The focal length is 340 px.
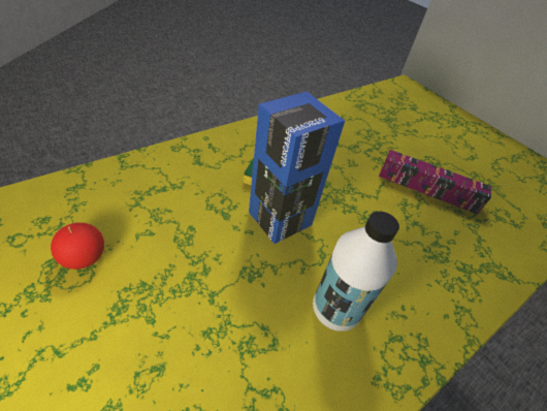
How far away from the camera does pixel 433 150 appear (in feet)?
2.423

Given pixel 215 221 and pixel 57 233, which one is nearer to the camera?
pixel 57 233

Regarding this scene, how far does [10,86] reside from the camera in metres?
2.244

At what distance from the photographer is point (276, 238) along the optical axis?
0.505m

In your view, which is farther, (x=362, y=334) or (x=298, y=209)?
(x=298, y=209)

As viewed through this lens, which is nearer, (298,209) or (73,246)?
(73,246)

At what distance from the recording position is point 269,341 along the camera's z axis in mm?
418

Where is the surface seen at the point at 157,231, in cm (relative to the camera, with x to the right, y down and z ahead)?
(-17.5, 4.0, 50.8)

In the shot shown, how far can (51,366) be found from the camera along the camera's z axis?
0.372 metres

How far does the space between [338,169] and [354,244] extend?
329mm

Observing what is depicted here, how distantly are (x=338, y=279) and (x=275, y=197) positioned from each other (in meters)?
0.146

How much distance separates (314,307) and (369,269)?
0.137 m

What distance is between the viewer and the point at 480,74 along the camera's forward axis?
2.687 feet

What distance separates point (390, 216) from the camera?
0.335 metres

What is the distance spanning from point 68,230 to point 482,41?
932 millimetres

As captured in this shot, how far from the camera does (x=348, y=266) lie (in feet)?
1.148

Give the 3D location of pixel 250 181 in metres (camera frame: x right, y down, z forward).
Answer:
(-0.041, -0.043, 0.590)
